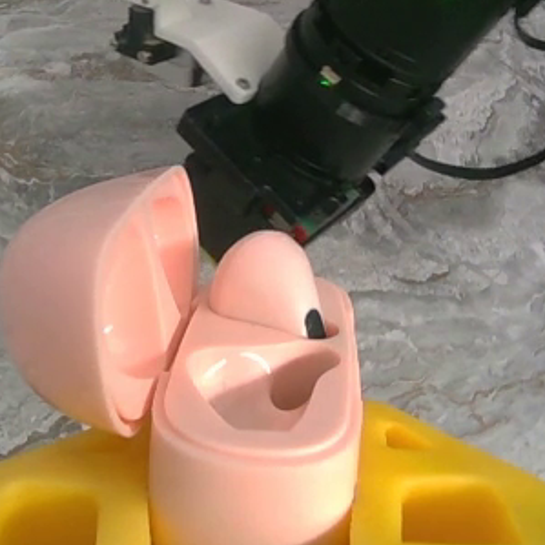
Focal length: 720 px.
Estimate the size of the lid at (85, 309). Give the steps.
True span: about 2.6 cm
Opposite edges: (47, 402), (143, 173)
Span in the image = sqrt((143 - 47)^2 + (402 - 173)^2) = 248 px
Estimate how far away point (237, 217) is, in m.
0.289
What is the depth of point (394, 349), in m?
0.385
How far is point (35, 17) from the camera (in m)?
0.485
